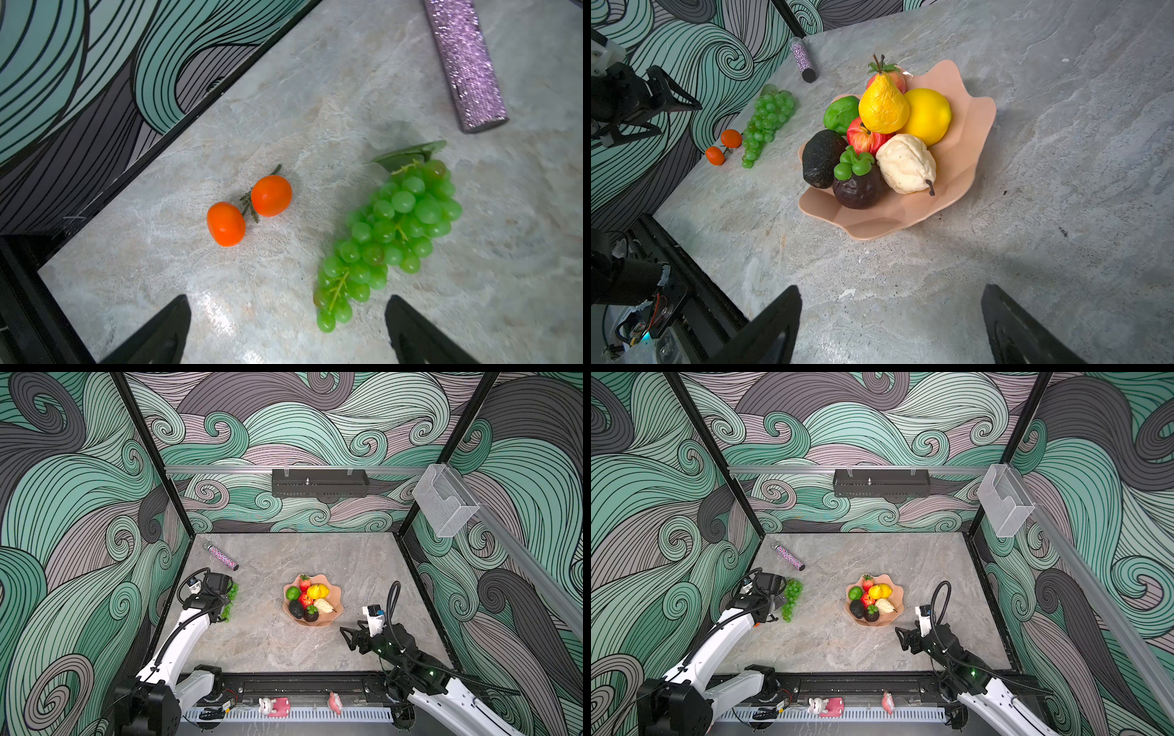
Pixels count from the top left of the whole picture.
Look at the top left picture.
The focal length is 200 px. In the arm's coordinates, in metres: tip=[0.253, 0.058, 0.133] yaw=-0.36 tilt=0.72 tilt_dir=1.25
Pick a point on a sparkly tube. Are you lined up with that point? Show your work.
Sparkly tube: at (466, 63)
Going straight down, the gripper lands at: (289, 270)
Gap right in the picture ~ 0.200 m
Gap up in the picture ~ 0.207 m
Picture right, in the arm's axes = (cos(yaw), sin(yaw)) = (cos(-0.36), sin(-0.36)) = (0.936, -0.352)
Picture up, in the arm's axes = (-sin(yaw), cos(yaw)) = (0.352, 0.936)
Move = gap right * picture right + gap up * picture up = 0.200 * (0.936, -0.352) + 0.207 * (0.352, 0.936) = (0.260, 0.123) m
Target = tip + move = (0.253, 0.058) + (0.260, 0.123) = (0.513, 0.181) m
Distance to move = sqrt(0.260**2 + 0.123**2) = 0.288 m
Lined up (within 0.02 m)? 0.288 >= 0.02, so no
